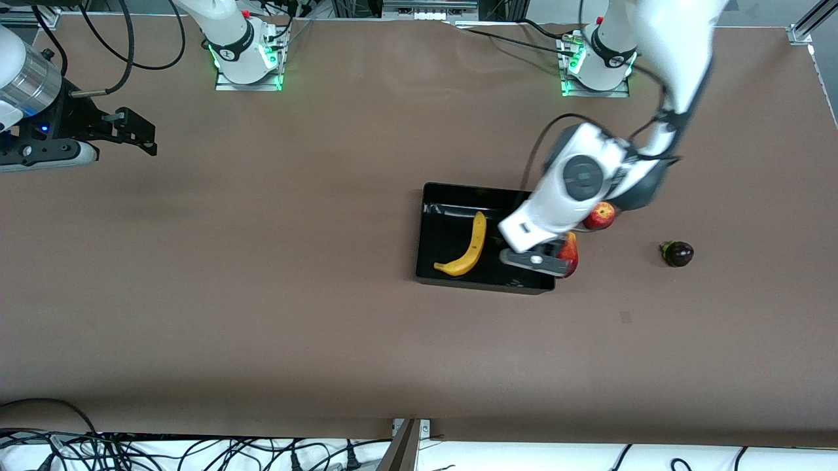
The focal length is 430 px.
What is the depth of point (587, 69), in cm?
122.5
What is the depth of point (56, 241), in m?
1.11
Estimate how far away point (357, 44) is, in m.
1.30
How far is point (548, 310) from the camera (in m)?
1.05
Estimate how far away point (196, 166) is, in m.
1.18
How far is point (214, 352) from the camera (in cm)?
101.6
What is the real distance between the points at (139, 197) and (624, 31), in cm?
132.7
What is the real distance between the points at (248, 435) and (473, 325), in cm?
57.1
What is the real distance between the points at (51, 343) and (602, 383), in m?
1.31
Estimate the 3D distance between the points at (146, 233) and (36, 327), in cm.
32.4
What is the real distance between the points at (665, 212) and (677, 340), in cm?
33.3
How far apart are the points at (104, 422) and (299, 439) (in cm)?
44.4
